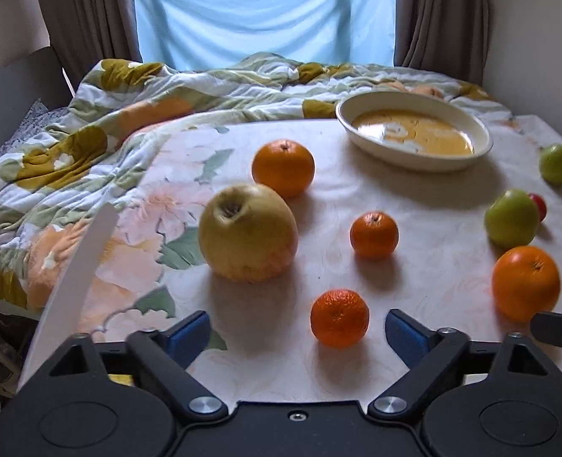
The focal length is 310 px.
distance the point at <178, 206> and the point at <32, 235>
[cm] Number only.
58.2
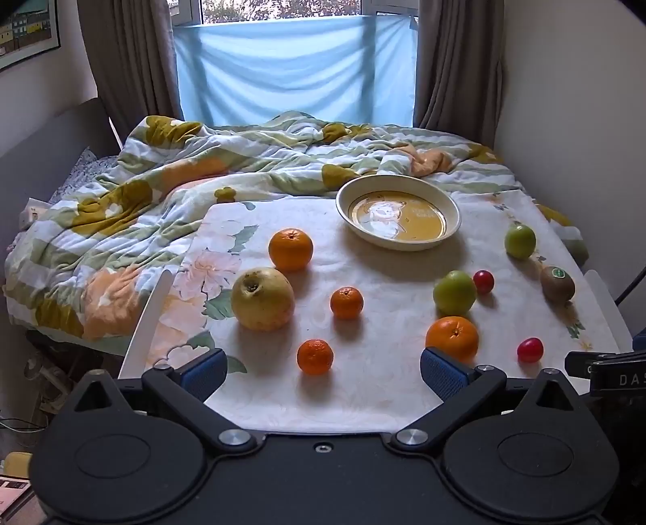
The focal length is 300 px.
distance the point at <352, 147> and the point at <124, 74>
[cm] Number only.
125.7
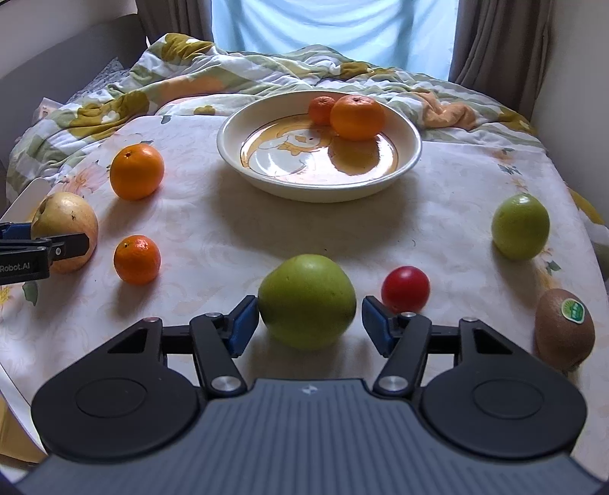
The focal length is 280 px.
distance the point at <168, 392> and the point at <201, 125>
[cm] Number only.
35.8
